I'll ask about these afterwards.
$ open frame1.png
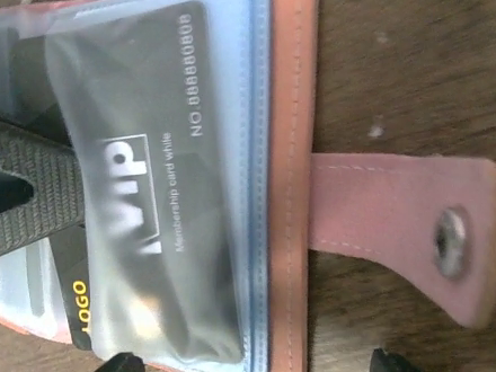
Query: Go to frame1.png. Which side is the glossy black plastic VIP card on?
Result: Left
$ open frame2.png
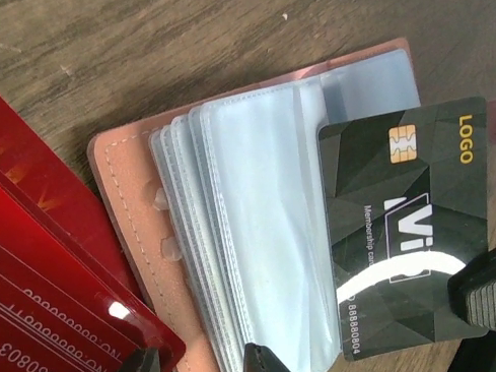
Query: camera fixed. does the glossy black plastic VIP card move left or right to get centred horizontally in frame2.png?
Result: Left
